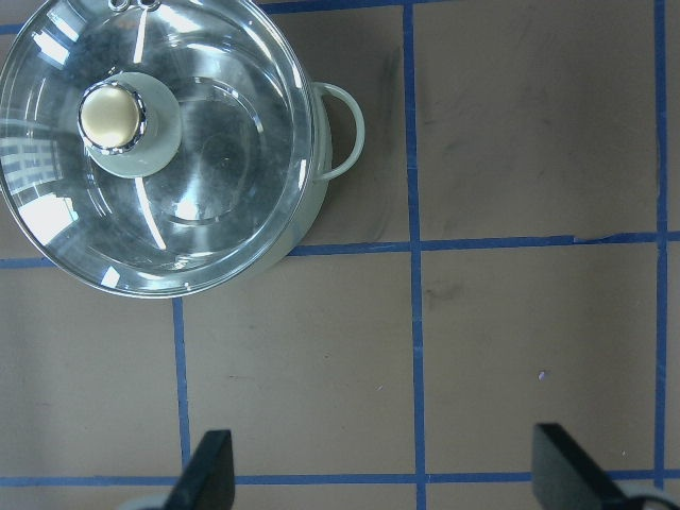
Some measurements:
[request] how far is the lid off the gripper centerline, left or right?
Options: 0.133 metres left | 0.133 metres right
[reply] 0.133 metres left
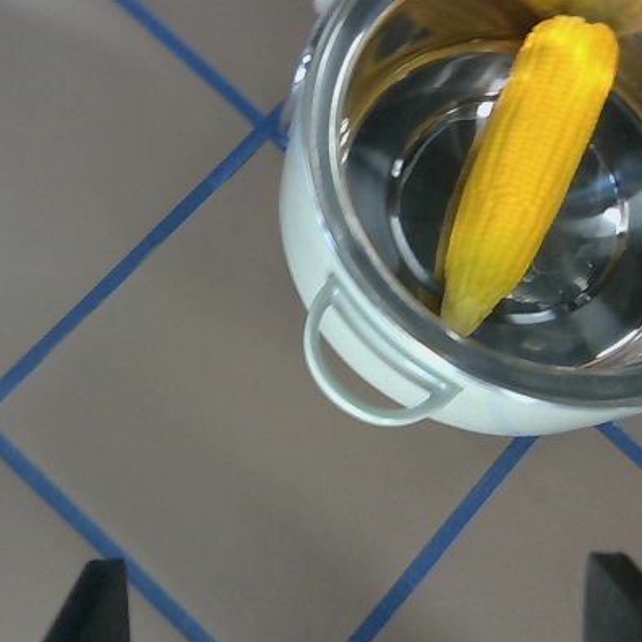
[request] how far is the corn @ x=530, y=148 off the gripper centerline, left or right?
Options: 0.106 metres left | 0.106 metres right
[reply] 0.106 metres right
